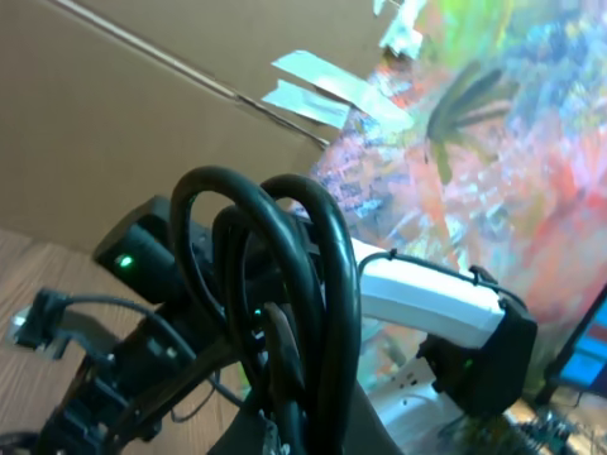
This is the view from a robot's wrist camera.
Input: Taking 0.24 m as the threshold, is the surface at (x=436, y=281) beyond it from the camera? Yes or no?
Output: Yes.
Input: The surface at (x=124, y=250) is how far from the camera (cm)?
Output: 30.2 cm.
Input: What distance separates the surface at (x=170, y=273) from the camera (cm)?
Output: 31.5 cm.
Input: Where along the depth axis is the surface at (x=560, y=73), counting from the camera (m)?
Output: 0.959 m.
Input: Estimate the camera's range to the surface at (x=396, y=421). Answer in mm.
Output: 424 mm.
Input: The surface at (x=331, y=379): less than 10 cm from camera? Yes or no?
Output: Yes.
